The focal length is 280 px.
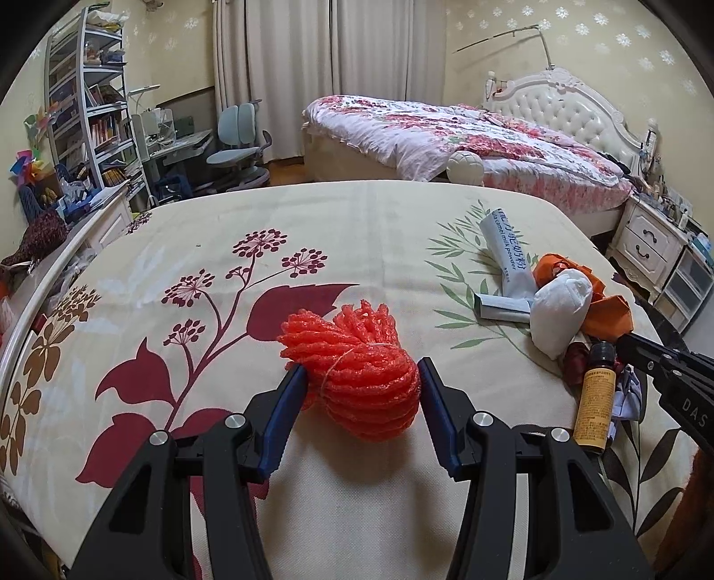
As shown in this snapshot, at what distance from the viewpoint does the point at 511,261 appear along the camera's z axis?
20.0 centimetres

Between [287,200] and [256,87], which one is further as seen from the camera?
[256,87]

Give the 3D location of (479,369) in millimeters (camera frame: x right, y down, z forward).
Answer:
(75, 43, 155)

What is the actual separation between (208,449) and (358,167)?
1.10 metres

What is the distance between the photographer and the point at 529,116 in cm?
176.8

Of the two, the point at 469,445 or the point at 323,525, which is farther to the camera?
the point at 323,525

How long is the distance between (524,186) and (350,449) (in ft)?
2.87

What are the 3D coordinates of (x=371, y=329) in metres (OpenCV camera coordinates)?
(0.006, 0.013, 0.124)

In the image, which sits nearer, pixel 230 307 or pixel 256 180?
pixel 230 307

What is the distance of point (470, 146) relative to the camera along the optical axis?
613 millimetres

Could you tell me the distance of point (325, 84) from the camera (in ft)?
6.86

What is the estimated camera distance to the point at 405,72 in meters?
2.21

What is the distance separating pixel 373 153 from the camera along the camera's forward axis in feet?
2.59

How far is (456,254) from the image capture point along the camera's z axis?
0.796 feet

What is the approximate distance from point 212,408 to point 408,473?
4.57 inches

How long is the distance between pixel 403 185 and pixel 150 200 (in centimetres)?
172.7

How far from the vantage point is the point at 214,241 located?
0.894 feet

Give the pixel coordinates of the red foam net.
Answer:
[357,379]
